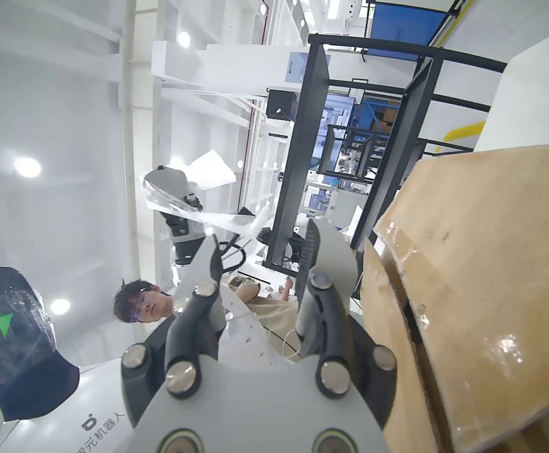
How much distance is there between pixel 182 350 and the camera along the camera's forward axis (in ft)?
0.212

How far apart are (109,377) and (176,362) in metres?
0.469

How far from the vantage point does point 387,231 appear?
0.278 meters

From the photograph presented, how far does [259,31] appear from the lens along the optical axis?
4.239 metres

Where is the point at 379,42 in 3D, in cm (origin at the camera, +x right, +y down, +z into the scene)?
(32.1, -52.3, 53.3)

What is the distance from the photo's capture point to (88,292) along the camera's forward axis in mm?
3368

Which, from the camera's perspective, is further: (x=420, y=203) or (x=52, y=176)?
(x=52, y=176)

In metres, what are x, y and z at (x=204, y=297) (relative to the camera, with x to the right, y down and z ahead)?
(-0.024, 0.028, 0.081)

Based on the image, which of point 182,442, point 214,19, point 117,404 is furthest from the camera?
point 214,19

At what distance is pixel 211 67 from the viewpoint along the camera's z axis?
127.58 inches

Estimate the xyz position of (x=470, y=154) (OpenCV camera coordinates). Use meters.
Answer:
(0.169, -0.061, 0.157)

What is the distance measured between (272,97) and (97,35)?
2.612 meters

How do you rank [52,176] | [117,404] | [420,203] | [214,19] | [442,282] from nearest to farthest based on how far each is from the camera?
[442,282], [420,203], [117,404], [52,176], [214,19]

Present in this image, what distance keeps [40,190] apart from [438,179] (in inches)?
149.24

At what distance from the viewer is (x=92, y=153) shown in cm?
289.5

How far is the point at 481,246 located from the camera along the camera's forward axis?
11.0 cm

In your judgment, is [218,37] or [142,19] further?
[218,37]

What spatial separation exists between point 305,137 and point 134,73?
3583mm

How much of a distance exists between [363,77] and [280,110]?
4.387 feet

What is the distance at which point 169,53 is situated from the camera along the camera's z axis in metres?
2.776

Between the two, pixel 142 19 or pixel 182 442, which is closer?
pixel 182 442

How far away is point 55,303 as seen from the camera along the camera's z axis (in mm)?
2937

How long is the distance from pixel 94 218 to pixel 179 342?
406.0 cm
